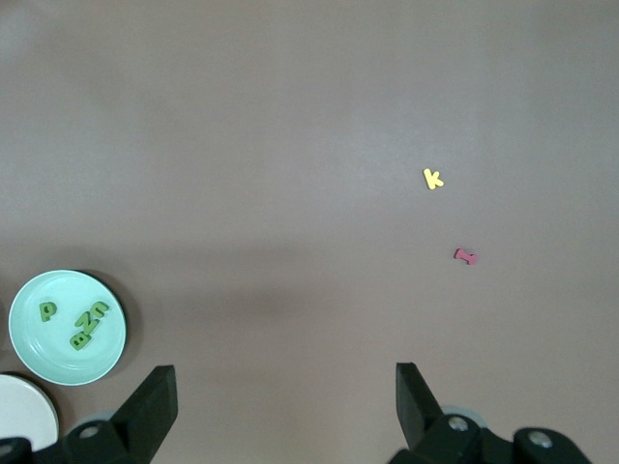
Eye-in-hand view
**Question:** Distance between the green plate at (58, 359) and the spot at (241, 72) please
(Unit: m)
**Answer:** It comes to 0.574m.

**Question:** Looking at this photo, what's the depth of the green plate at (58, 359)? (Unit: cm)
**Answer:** The camera is 63.6cm from the green plate at (58, 359).

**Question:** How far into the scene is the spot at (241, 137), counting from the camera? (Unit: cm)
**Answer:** Roughly 60.0cm.

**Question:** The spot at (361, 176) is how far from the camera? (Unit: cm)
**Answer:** It's about 59.7cm away.

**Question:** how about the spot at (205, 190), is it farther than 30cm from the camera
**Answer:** yes

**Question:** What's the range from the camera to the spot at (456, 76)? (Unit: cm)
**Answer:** Roughly 57.6cm.

